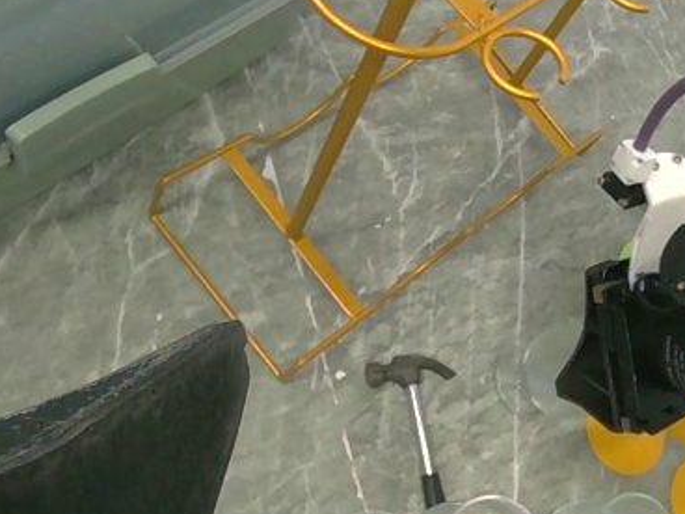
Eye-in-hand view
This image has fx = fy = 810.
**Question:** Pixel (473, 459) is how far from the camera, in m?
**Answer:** 0.592 meters

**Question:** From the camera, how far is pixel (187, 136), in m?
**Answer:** 0.625 meters

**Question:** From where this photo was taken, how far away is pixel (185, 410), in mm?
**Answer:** 130 millimeters

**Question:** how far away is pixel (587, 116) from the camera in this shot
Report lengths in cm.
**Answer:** 73.6 centimeters

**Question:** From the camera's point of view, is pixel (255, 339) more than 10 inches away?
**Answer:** Yep

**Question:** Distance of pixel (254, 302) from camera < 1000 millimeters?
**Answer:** Yep

